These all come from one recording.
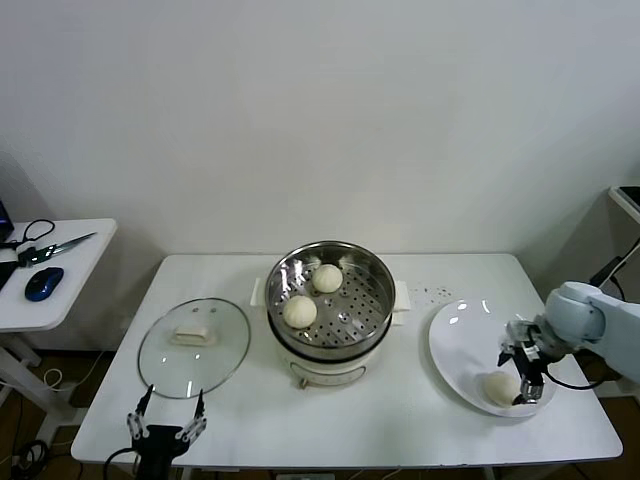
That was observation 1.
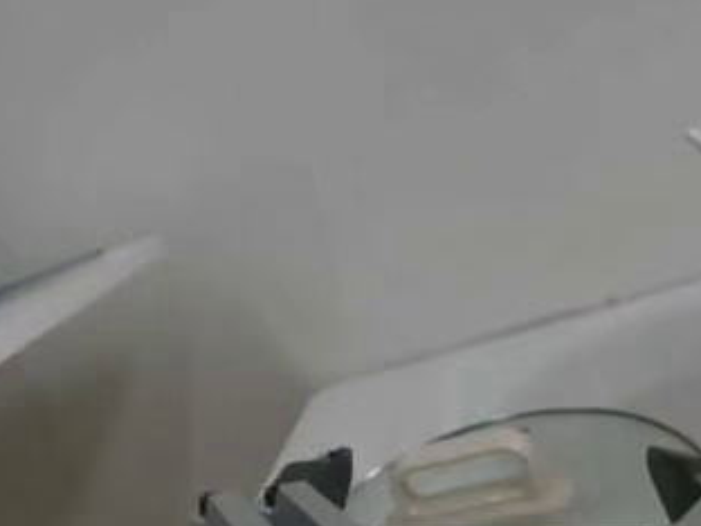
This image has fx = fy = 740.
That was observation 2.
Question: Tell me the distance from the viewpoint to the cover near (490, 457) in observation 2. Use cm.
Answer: 41.2 cm

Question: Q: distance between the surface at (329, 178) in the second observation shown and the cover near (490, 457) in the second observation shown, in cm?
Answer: 38.3 cm

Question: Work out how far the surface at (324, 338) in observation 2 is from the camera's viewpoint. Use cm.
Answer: 77.7 cm

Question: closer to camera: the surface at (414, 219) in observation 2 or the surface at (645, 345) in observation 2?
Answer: the surface at (645, 345) in observation 2

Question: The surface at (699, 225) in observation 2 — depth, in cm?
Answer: 66.4 cm

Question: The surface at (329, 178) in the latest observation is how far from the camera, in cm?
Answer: 72.8 cm

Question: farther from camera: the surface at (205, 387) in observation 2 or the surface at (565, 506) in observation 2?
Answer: the surface at (205, 387) in observation 2

